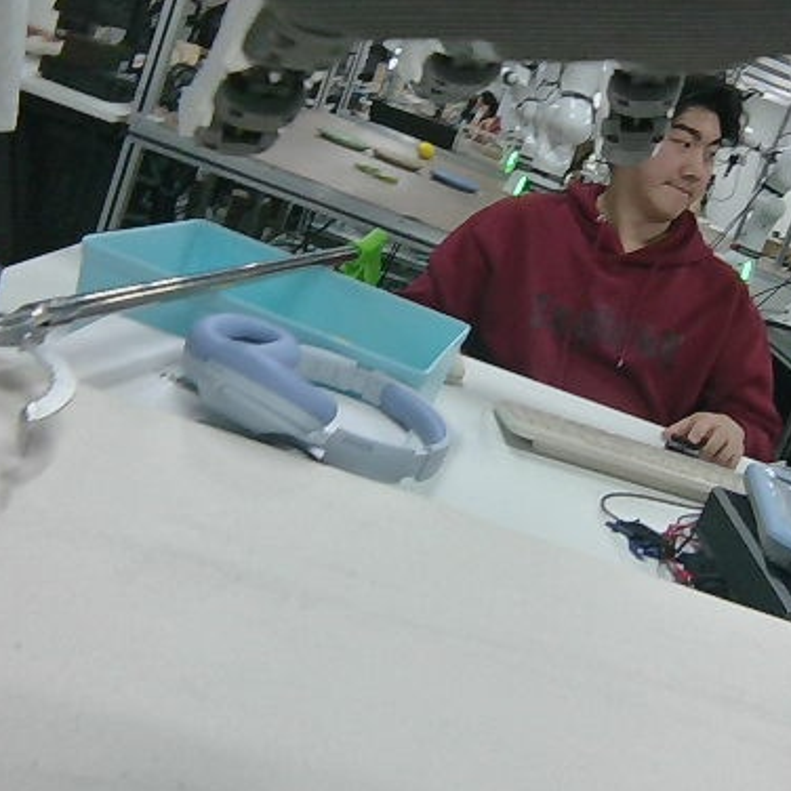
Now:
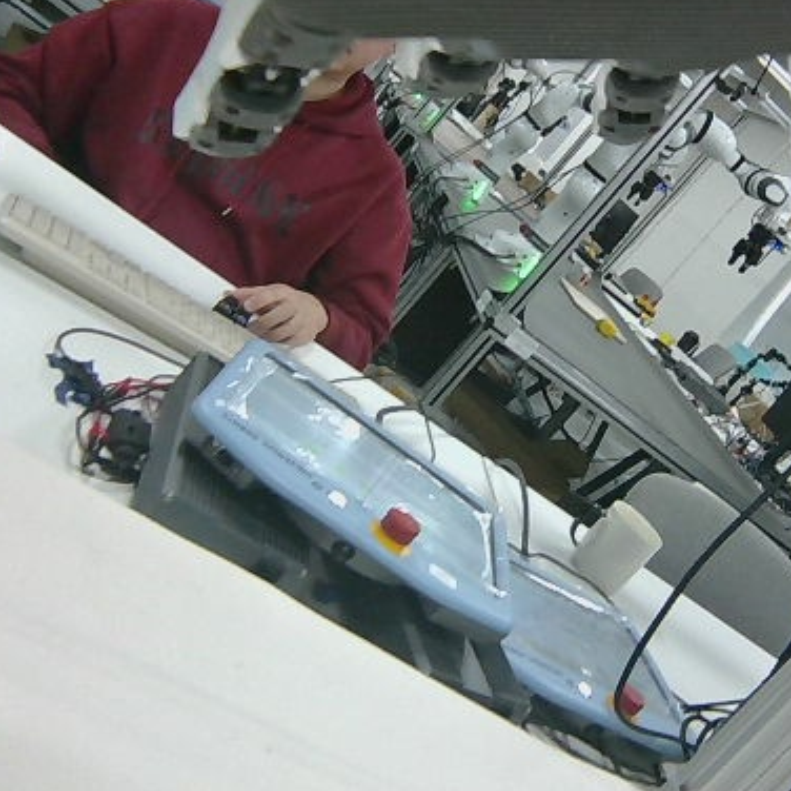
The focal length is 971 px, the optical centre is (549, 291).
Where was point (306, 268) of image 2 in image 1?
[697, 391]
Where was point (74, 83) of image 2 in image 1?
[466, 295]
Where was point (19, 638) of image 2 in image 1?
out of view
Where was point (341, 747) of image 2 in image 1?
out of view
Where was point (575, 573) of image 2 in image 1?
out of view
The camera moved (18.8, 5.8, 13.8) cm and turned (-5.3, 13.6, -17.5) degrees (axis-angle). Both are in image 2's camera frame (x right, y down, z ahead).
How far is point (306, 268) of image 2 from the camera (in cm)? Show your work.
Match in image 1: (697, 391)
Lens distortion: small
Without the rotation = (697, 391) rotated by (5.3, -13.6, 17.5) degrees = (445, 306)
Parallax in x = 445 - 306 = 139 px
Pixels from centre = 445 - 549 = -104 px
Depth = (focal length × move right - pixels from centre × move ahead) / parallax = (971 × 18.8 - (-104) × 13.8) / 139 = (18254.8 - (-1435.2)) / 139 = 19690 / 139 = 141.7 cm
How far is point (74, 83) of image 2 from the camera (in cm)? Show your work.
Match in image 1: (466, 295)
Lens distortion: small
Without the rotation = (466, 295) rotated by (5.3, -13.6, 17.5) degrees = (244, 141)
Parallax in x = 244 - 74 = 170 px
Pixels from centre = 244 - 549 = -305 px
Depth = (focal length × move right - pixels from centre × move ahead) / parallax = (971 × 18.8 - (-305) × 13.8) / 170 = (18254.8 - (-4209)) / 170 = 22463.8 / 170 = 132.1 cm
